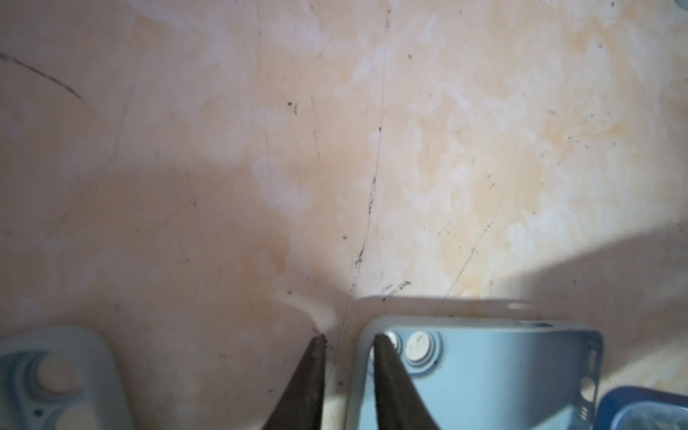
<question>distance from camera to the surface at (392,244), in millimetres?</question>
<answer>about 108mm</answer>
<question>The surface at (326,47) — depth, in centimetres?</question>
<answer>about 9.8cm</answer>
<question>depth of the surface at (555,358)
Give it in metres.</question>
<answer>about 0.140m</answer>
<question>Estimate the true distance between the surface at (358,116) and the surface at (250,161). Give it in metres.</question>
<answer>about 0.047m</answer>
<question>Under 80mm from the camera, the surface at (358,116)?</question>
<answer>nope</answer>
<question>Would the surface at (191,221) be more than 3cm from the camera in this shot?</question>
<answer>yep</answer>
